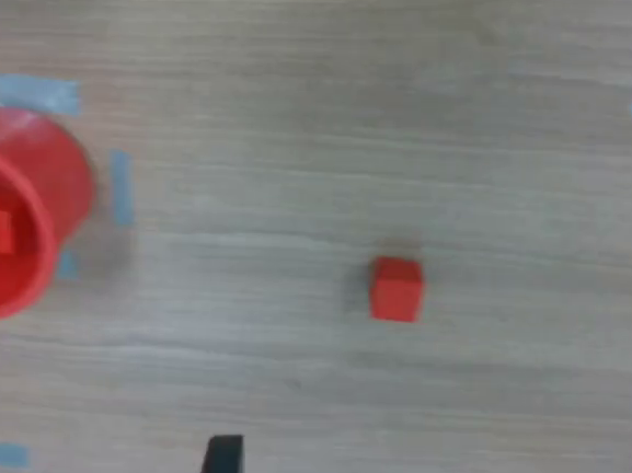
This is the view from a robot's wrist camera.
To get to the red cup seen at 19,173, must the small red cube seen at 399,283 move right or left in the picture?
Left.

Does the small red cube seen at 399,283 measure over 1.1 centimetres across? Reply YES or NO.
YES.

